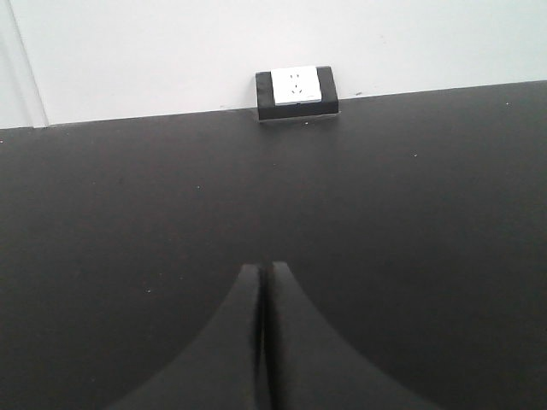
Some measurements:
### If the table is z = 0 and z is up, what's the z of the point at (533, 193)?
Its height is 0 millimetres.

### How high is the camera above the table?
It's 228 millimetres up.

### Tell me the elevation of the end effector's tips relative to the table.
The drop is 147 millimetres.

